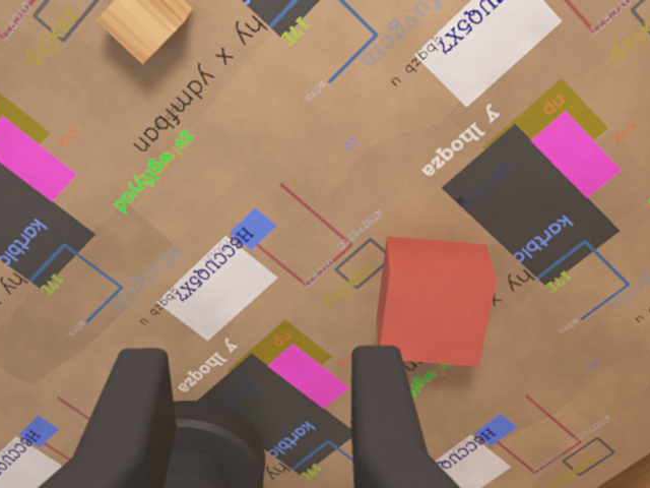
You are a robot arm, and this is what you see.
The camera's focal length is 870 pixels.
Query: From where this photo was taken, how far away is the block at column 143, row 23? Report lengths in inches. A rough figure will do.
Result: about 15 inches
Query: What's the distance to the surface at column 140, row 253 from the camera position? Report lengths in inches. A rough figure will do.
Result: about 18 inches
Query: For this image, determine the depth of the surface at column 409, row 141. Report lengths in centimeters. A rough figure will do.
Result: about 43 centimeters
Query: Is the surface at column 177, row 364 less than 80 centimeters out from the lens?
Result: yes
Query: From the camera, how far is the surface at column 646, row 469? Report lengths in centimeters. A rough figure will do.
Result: about 69 centimeters
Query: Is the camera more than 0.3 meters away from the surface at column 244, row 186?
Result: yes
